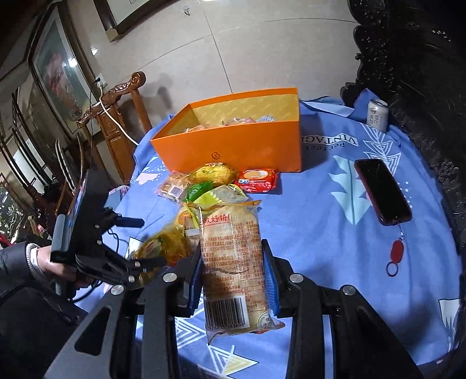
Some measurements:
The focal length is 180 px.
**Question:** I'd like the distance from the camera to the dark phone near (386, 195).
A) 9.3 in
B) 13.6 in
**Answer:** A

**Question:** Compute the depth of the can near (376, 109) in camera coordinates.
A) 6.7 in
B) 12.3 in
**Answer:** B

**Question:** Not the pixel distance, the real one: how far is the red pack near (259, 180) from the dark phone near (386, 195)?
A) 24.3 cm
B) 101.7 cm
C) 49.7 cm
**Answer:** A

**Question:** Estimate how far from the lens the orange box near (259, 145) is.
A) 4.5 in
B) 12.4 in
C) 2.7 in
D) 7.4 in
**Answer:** B

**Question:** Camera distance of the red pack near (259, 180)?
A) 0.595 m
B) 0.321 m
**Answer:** B

